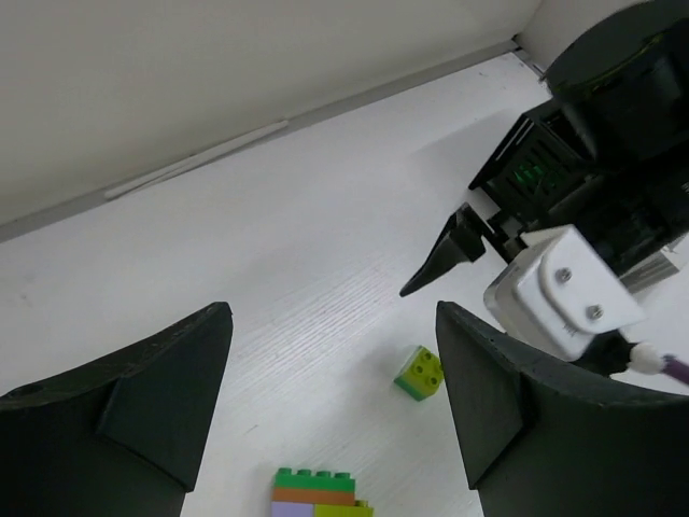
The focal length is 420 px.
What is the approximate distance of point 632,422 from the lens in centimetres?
4.7

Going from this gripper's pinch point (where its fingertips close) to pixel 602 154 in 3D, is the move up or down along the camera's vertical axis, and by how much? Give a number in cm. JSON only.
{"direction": "up", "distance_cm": 7.3}

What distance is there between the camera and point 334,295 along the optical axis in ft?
1.45

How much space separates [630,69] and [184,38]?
0.36m

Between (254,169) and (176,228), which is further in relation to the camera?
(254,169)

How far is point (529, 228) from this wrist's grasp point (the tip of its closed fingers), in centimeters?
16.5

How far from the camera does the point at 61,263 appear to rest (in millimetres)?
393

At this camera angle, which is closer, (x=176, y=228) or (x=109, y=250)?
(x=109, y=250)

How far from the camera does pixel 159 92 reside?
41.1 cm

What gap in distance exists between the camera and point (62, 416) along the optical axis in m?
0.06

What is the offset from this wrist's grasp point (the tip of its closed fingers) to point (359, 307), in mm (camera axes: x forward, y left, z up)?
(292, -18, -29)

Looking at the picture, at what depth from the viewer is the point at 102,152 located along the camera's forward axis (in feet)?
1.39

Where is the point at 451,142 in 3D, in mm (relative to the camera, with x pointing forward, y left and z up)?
(596, -147, 172)

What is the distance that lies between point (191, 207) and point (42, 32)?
0.19m

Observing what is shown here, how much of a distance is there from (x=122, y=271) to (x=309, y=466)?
25.2 centimetres

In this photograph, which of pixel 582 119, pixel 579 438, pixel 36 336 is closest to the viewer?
pixel 579 438

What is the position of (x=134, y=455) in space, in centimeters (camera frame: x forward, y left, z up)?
(8.4, 4.3, -3.8)

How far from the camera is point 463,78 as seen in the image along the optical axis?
675 mm

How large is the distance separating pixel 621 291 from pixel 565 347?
3.9cm

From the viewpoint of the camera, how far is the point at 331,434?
0.38m

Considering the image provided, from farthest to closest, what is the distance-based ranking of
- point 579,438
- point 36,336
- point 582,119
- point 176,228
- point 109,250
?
point 176,228 → point 109,250 → point 36,336 → point 582,119 → point 579,438

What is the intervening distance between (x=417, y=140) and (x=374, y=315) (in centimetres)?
27.2

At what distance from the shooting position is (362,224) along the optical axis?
49.2cm

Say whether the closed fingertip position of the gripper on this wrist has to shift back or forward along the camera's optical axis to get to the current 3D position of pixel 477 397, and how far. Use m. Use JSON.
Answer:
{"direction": "back", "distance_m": 0.046}

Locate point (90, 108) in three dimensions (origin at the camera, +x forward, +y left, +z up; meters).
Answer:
(0.379, 0.233, 0.142)

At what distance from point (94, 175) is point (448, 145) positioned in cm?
44.1

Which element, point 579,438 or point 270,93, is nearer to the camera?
point 579,438
